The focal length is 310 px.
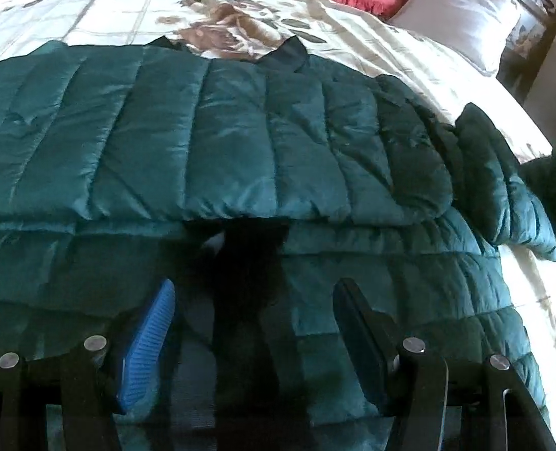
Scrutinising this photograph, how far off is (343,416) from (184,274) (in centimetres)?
10.5

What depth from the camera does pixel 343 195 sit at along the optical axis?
0.18m

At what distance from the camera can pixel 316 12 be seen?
490 mm

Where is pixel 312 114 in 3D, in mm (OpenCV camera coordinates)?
(26, -79, 215)

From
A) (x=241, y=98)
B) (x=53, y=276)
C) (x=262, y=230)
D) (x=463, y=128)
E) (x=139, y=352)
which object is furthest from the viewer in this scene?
(x=463, y=128)

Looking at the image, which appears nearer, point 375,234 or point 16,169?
point 16,169

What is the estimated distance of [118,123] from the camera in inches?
6.38

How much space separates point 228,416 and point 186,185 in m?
0.11

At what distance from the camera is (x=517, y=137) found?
1.452ft

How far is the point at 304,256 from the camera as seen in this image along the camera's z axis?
17.4 centimetres

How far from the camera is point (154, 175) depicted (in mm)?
151

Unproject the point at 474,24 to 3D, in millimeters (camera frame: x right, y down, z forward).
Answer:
(569, -545, 612)

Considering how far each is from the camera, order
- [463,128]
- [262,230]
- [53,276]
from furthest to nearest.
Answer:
[463,128], [262,230], [53,276]

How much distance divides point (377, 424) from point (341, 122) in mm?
199

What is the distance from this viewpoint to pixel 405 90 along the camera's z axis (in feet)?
0.97

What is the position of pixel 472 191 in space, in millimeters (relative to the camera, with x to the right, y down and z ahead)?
(166, -26, 230)

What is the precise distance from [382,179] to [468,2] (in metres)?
0.91

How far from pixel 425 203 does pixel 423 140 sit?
59mm

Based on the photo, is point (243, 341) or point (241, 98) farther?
point (241, 98)

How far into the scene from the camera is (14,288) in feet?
0.38

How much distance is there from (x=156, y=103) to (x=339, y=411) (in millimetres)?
200

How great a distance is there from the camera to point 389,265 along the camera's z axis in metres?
0.19
